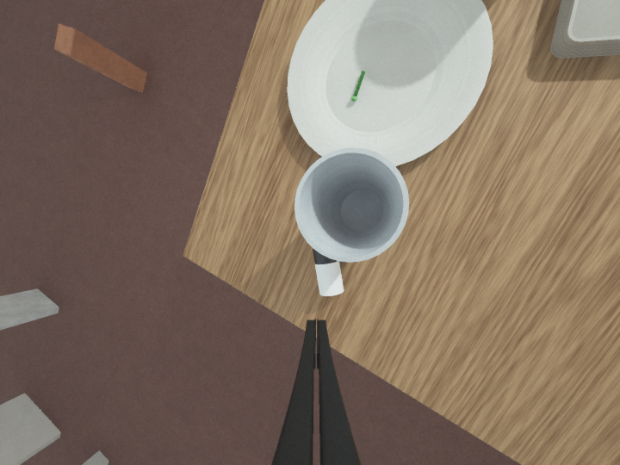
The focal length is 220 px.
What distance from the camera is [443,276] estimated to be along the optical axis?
218 millimetres

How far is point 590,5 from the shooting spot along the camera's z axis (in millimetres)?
173

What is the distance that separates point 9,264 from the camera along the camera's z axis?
5.568 feet

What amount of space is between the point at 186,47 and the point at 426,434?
6.487 feet

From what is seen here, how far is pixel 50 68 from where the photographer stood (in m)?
1.404

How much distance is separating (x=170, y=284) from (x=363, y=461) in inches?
48.12

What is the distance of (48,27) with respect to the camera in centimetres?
138.4

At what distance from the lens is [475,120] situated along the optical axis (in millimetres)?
202

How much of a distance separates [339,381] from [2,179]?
106.24 inches

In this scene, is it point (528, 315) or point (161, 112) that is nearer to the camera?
point (528, 315)

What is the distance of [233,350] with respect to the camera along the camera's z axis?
3.649 ft

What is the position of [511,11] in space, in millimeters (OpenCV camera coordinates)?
(171, -187, 189)

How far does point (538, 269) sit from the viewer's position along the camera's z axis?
0.640ft

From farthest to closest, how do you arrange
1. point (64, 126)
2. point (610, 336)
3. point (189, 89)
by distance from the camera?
1. point (64, 126)
2. point (189, 89)
3. point (610, 336)

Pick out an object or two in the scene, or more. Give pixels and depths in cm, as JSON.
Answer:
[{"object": "bolt", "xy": [358, 85], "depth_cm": 22.2}, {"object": "plate", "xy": [401, 77], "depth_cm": 21.4}, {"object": "battery", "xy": [328, 275], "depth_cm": 22.7}, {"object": "cup", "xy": [351, 204], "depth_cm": 23.6}]

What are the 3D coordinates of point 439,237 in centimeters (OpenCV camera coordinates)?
(12.5, 0.5, 21.7)

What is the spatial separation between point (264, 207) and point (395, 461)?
3.961 ft

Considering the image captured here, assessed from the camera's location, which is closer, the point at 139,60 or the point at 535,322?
the point at 535,322
